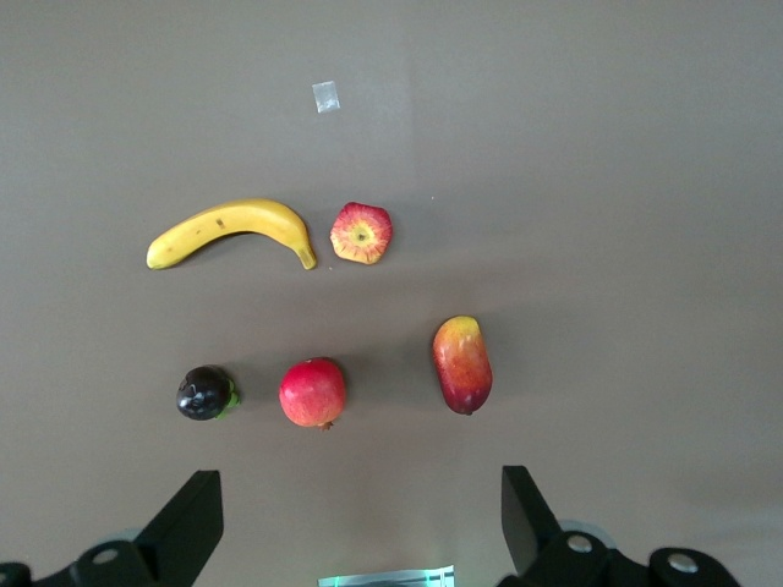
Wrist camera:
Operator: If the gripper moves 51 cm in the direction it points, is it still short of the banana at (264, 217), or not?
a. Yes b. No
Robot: b. No
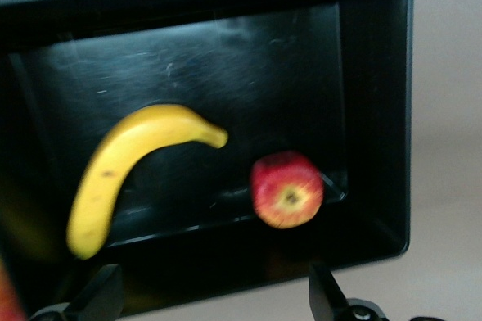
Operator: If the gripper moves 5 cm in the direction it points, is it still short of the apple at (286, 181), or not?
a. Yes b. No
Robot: a. Yes
